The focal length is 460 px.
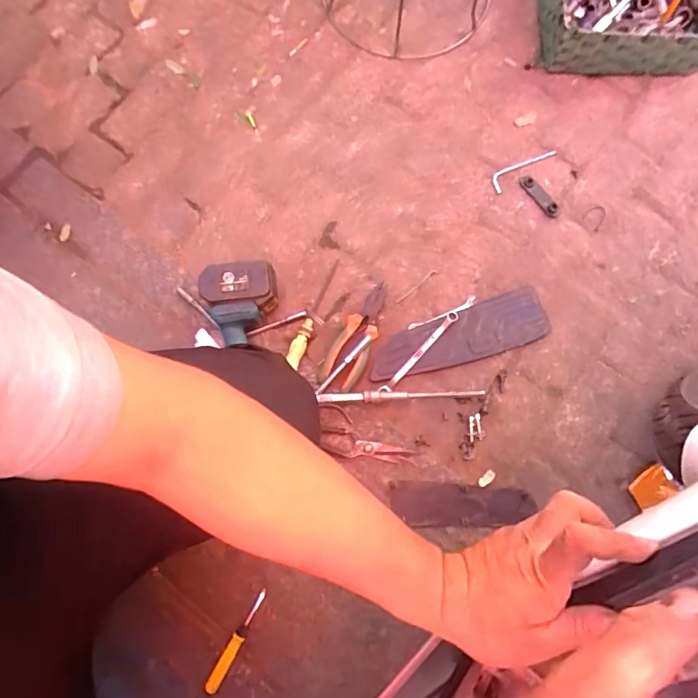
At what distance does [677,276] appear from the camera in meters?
0.833

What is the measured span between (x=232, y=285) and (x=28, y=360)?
0.543 m

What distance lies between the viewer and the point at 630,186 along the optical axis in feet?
2.831

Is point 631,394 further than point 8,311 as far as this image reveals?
Yes

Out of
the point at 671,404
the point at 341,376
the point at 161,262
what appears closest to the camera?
the point at 671,404

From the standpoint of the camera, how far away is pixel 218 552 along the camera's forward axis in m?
0.733

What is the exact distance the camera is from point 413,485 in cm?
76.5

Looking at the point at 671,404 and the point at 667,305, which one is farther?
the point at 667,305

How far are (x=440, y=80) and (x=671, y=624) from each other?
0.972 meters

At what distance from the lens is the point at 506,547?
1.192 ft

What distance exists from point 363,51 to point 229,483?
0.938 m

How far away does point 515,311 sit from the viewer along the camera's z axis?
0.813m

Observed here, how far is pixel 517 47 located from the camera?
3.027ft

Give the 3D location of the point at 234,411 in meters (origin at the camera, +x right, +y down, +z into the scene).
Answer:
(-0.081, 0.044, 0.326)

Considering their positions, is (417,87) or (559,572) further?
(417,87)

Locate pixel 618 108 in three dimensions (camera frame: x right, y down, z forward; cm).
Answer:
(54.0, -48.0, 90.8)

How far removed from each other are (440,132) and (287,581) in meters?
0.855

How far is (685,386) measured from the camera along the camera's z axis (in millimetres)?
664

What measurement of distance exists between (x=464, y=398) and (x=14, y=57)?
116.6 centimetres

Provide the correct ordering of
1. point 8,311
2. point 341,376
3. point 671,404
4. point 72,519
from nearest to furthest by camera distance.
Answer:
point 8,311 < point 72,519 < point 671,404 < point 341,376

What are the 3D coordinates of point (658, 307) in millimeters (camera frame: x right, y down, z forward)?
(557, -74, 822)

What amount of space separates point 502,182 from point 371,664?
0.854 meters

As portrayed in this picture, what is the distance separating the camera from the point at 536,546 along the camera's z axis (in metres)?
0.351
